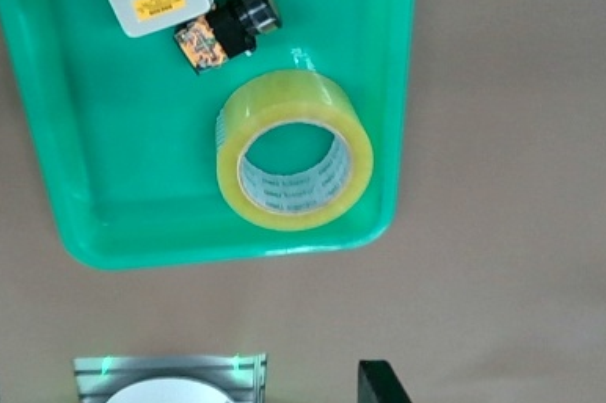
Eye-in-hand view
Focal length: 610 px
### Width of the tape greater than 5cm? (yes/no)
yes

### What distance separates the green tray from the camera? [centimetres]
45.4cm

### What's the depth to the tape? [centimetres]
46.0cm

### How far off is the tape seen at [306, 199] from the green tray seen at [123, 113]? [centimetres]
15.2cm

